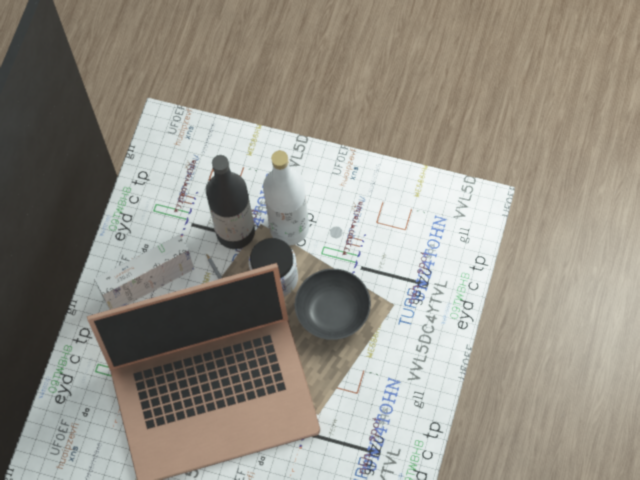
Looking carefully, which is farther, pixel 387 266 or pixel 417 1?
pixel 417 1

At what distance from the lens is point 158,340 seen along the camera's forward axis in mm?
2847

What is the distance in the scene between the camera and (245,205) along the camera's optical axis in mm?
2852

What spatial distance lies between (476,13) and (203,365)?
4.662 feet

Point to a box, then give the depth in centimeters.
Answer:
(145, 273), 288.1 centimeters

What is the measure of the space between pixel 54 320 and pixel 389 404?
34.84 inches

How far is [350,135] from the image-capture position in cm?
378.0

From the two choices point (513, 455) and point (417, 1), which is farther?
point (417, 1)

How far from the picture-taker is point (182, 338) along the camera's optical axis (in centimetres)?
286.6

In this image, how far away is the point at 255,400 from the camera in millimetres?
2860

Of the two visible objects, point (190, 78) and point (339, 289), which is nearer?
point (339, 289)

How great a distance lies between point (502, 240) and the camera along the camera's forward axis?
365.7 centimetres

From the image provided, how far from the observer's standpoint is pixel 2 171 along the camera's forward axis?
285.4 cm

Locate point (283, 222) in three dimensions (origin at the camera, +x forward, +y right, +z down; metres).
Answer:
(2.893, -0.067, -0.032)

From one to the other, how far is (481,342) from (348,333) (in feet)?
2.44

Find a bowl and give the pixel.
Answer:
[332, 303]

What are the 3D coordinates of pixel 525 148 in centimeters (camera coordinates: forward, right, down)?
(374.9, 49.1, -21.9)

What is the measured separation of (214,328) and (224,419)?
0.546 feet

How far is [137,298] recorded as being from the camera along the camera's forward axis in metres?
2.96
